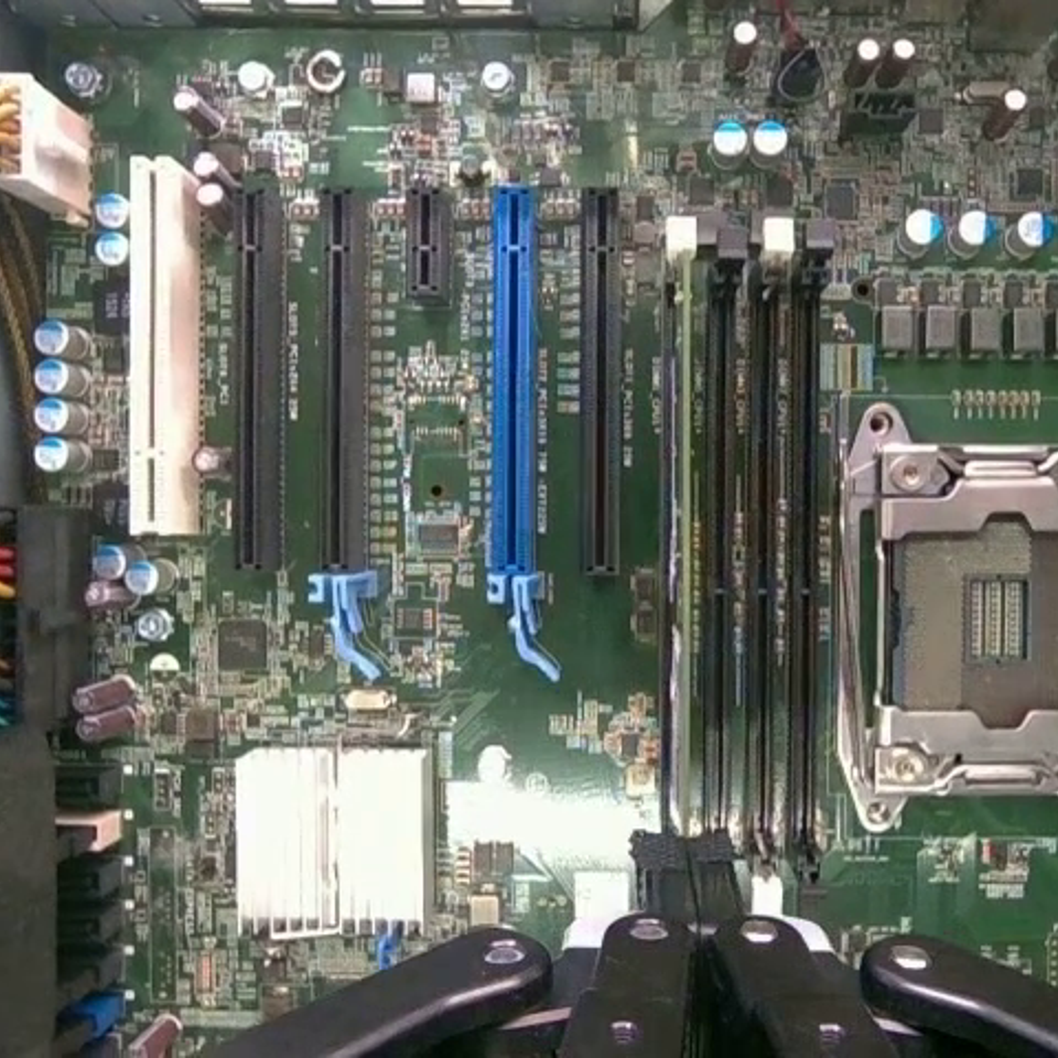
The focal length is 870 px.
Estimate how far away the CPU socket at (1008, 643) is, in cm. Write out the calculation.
True span ≈ 8.4 cm
Endpoints: (1008, 446), (1008, 794)
Span in the image = 794 − 446 = 348 px
Depth = focal length × true span / span in the image = 870 × 8.4 / 348 = 21.0 cm
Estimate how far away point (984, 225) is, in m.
0.20
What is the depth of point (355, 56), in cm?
21.0
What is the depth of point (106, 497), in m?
0.21
